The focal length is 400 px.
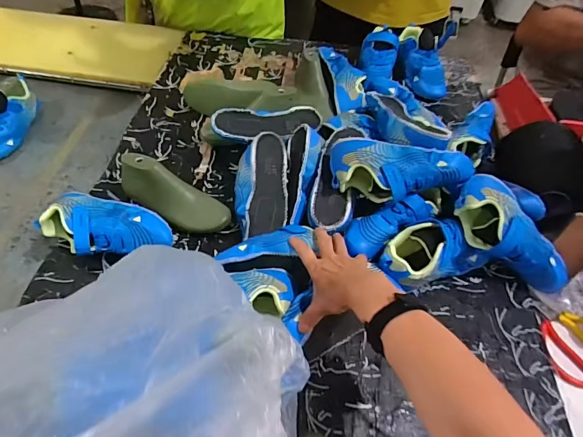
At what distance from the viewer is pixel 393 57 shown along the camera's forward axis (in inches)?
37.29

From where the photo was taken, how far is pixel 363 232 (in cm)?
62.8

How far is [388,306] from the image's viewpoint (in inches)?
16.04

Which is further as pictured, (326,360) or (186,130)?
(186,130)

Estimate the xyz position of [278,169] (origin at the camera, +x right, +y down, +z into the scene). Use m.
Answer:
(-0.022, -0.083, 0.674)

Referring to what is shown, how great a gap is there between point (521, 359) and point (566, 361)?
77mm

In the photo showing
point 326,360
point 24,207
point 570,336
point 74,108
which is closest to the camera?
point 326,360

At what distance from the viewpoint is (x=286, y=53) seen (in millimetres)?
1033

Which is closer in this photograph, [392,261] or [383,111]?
[392,261]

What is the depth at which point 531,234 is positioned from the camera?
0.593m

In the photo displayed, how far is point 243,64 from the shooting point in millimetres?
997

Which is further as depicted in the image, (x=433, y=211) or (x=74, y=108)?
(x=74, y=108)

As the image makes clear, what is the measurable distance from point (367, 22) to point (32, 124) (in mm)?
942

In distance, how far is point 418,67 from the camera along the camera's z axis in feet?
3.172

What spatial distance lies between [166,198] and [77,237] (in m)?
0.148

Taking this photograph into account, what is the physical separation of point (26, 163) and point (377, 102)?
72.4 centimetres

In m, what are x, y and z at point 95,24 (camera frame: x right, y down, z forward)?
(-0.536, -0.530, 1.060)

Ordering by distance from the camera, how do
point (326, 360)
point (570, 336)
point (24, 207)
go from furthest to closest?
point (24, 207) > point (570, 336) > point (326, 360)

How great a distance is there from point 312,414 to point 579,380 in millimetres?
389

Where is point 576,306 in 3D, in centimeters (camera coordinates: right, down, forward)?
(46.5, 14.4, 67.5)

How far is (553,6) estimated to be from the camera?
1082 mm

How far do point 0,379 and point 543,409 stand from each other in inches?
24.22

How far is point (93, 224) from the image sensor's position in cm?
58.9
